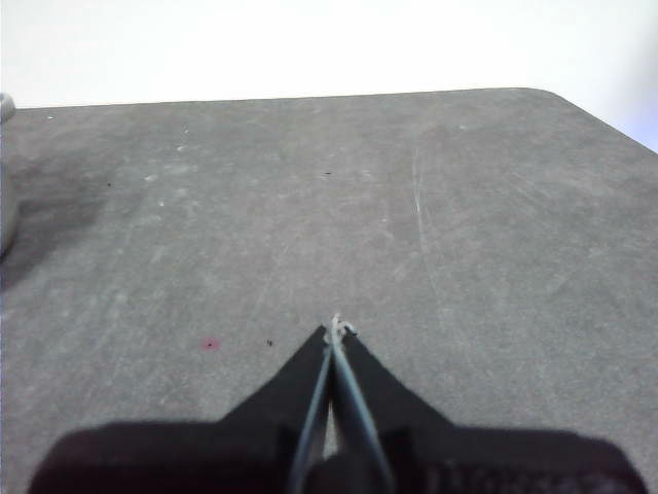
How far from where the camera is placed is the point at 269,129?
2.014ft

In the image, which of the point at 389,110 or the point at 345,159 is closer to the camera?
the point at 345,159

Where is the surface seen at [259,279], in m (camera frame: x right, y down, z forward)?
(-0.058, 0.025, 0.344)

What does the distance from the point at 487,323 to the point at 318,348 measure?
0.219 meters

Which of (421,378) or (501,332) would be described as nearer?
(421,378)

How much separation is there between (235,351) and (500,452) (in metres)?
0.248

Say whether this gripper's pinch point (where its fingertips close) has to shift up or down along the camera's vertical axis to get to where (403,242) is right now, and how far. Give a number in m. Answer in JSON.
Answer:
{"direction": "up", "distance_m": 0.029}

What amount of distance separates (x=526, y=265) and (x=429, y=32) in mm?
460

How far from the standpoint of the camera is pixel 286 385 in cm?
9.1

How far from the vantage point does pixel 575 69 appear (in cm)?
72.4

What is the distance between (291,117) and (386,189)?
25.2cm

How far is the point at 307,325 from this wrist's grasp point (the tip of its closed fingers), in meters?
0.173

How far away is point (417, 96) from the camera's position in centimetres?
72.9

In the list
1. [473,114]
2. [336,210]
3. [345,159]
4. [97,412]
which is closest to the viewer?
[97,412]

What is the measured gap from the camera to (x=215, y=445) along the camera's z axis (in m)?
0.054

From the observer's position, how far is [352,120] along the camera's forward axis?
634mm

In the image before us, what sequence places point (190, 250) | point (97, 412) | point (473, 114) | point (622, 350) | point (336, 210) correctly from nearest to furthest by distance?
point (97, 412), point (622, 350), point (190, 250), point (336, 210), point (473, 114)

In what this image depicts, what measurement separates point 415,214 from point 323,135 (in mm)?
225

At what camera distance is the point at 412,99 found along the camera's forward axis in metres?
0.714

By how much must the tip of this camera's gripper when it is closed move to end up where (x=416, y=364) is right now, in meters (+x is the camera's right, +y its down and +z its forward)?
(0.047, 0.045, 0.141)

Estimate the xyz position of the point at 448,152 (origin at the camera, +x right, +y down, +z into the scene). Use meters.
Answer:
(0.129, -0.107, 0.536)

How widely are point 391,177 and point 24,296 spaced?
1.101 ft

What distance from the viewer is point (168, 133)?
1.979 ft

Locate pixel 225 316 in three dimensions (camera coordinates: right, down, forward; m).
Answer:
(-0.075, 0.048, 0.311)

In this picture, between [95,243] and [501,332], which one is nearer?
[501,332]

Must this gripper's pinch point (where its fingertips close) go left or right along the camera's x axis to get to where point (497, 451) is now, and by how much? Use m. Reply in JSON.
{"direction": "right", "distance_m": 0.019}

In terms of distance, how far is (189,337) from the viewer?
295 mm
